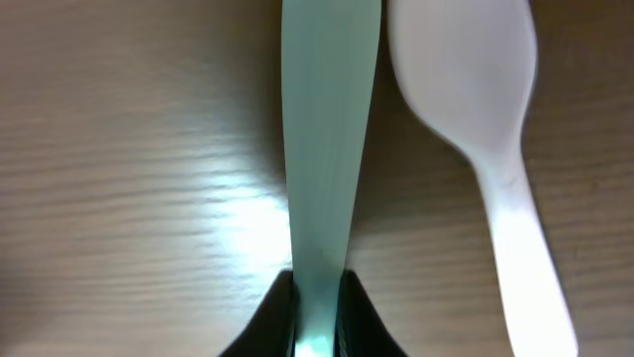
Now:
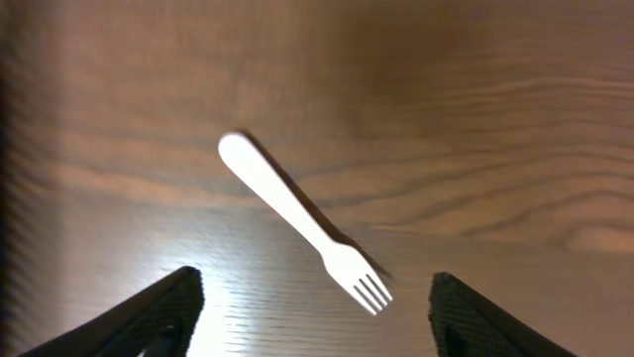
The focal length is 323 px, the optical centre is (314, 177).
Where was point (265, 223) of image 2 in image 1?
out of view
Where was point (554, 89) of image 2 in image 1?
out of view
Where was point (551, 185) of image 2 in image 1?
out of view
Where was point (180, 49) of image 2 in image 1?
out of view
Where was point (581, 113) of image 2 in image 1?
out of view
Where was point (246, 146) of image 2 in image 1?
out of view
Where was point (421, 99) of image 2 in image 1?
out of view
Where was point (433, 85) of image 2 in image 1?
out of view
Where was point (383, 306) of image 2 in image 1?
out of view
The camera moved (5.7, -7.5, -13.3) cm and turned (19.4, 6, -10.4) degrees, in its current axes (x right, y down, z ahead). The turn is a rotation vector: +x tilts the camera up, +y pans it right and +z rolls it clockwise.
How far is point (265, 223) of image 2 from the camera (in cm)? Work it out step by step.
Same point in image 1: out of view, so can't triangulate
Depth ≈ 23.1 cm
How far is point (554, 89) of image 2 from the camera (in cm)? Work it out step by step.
Same point in image 1: out of view, so can't triangulate
Depth ≈ 22.8 cm
